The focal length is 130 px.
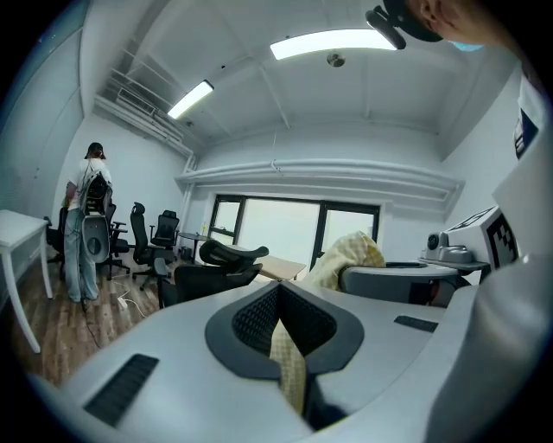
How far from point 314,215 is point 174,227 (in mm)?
3370

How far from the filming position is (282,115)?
2.019 metres

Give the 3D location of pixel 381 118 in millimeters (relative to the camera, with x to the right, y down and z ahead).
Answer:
(1867, -1817, 1607)

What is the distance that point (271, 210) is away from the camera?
273.6 cm

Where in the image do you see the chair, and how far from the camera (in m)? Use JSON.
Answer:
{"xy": [216, 270], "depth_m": 0.582}

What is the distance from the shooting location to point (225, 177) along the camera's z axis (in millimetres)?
2668

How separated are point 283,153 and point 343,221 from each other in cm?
165.1

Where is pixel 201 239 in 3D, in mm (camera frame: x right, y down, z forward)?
(-1590, 419, 2524)

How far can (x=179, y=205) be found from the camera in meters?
3.299

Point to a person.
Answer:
[74, 251]

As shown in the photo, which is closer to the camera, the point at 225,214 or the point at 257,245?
the point at 257,245

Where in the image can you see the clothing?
(289, 369)

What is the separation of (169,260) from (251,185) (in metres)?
2.006

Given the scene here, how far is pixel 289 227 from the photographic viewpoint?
2.513 meters

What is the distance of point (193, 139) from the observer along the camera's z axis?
3125 millimetres

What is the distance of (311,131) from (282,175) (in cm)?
109.7

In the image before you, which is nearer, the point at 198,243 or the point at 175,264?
the point at 175,264

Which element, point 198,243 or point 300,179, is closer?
point 300,179

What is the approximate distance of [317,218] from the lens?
231.4 centimetres

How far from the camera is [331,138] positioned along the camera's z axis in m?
2.011
